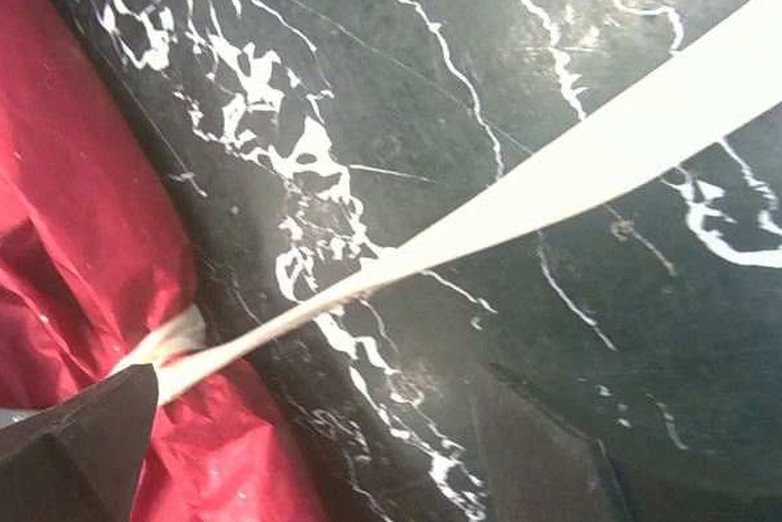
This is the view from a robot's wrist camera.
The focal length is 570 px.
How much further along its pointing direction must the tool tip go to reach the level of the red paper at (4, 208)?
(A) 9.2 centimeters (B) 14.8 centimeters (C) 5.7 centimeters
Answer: (A) 9.2 centimeters
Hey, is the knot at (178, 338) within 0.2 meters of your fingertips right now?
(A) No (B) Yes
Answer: (B) Yes
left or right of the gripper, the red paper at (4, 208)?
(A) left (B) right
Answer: (A) left
